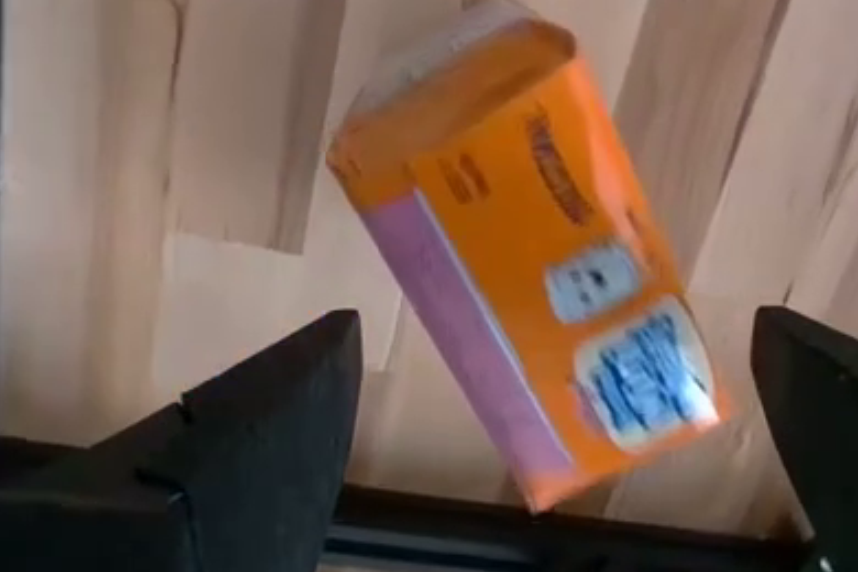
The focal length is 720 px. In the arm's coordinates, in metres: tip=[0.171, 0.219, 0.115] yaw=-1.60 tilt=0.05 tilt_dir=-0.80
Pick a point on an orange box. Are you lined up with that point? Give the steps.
Orange box: pixel (531, 247)
Spot straight below the gripper: (566, 331)
Error right in the image ≈ -0.005 m
Error up in the image ≈ 0.014 m
Image right, in the arm's axes = (cos(yaw), sin(yaw)) = (cos(-1.60), sin(-1.60)) = (-0.029, -1.000)
Image up, in the arm's axes = (-sin(yaw), cos(yaw)) = (1.000, -0.029)
Move = error right * image right + error up * image up = -0.005 * (-0.029, -1.000) + 0.014 * (1.000, -0.029) = (0.014, 0.005) m
Target = tip + move = (0.171, 0.219) + (0.014, 0.005) = (0.185, 0.224) m
Distance to move = sqrt(0.014^2 + 0.005^2) = 0.015 m
Lined up (within 0.02 m)? 0.015 < 0.02, so yes
